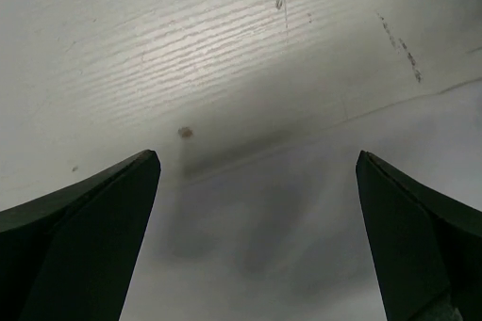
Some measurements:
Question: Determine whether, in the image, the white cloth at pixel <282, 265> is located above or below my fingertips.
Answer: Below.

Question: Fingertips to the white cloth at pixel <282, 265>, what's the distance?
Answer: Roughly 2.6 inches.

